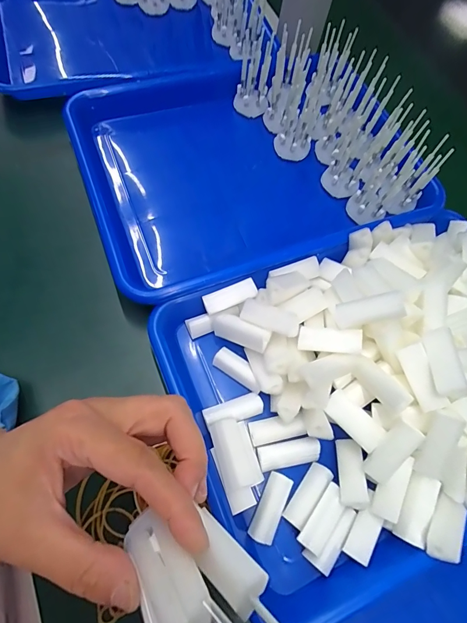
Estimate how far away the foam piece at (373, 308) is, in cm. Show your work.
Endpoints: (334, 319), (404, 302)
Real size ≈ 5.1 cm
Apparent size = √((404 - 334)² + (319 - 302)²) = 72 px
Focal length ≈ 360 px
Distance = focal length × real size / apparent size = 360 × 5.1 / 72 = 25.5 cm
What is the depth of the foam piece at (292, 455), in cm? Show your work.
Endpoints: (258, 460), (320, 446)
Real size ≈ 4.8 cm
Apparent size = √((320 - 258)² + (460 - 446)²) = 64 px
Distance = focal length × real size / apparent size = 360 × 4.8 / 64 = 27.0 cm
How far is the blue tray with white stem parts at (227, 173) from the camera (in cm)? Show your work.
Endpoints: (95, 219), (422, 117)
Real size ≈ 34.8 cm
Apparent size = √((422 - 95)² + (219 - 117)²) = 343 px
Distance = focal length × real size / apparent size = 360 × 34.8 / 343 = 36.5 cm
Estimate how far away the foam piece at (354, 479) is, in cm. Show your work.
Endpoints: (347, 439), (356, 509)
Real size ≈ 5.2 cm
Apparent size = √((356 - 347)² + (509 - 439)²) = 71 px
Distance = focal length × real size / apparent size = 360 × 5.2 / 71 = 26.4 cm
